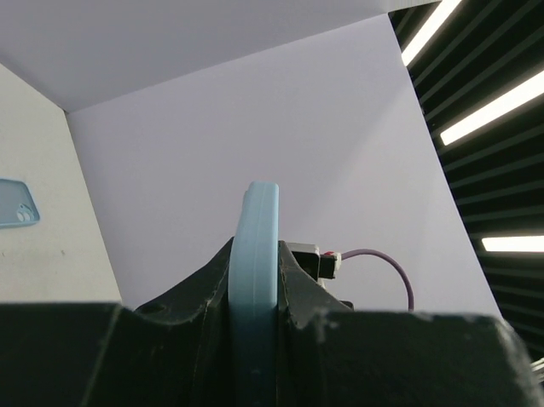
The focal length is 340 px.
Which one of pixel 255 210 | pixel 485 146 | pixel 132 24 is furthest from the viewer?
pixel 485 146

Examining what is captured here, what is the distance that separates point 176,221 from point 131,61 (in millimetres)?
397

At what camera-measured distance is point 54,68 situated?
0.712 meters

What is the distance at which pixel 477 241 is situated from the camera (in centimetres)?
269.6

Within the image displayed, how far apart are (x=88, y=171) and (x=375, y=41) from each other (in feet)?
2.920

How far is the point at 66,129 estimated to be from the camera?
803 mm

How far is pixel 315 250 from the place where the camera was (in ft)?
1.137

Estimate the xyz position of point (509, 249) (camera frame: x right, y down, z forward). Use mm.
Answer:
(1690, 325, 2365)

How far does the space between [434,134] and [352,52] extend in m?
2.098

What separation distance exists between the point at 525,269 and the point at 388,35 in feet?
7.103

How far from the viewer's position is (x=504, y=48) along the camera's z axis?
1.889 m

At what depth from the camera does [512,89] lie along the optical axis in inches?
75.33

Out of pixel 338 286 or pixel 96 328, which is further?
pixel 338 286

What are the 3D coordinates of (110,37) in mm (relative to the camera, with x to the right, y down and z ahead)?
(-333, -344, 686)

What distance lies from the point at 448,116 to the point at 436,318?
289.9 centimetres

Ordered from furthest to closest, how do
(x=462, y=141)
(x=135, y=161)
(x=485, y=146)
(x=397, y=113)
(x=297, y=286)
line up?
(x=462, y=141) → (x=485, y=146) → (x=397, y=113) → (x=135, y=161) → (x=297, y=286)

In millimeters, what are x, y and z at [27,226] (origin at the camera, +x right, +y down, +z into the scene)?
(-393, 38, 531)

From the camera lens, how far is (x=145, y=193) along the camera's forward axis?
0.863 meters

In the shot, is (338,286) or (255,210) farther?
(338,286)

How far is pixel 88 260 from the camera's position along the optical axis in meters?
0.687

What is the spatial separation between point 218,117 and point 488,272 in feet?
8.875

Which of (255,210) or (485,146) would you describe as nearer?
(255,210)

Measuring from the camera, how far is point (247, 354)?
0.084m
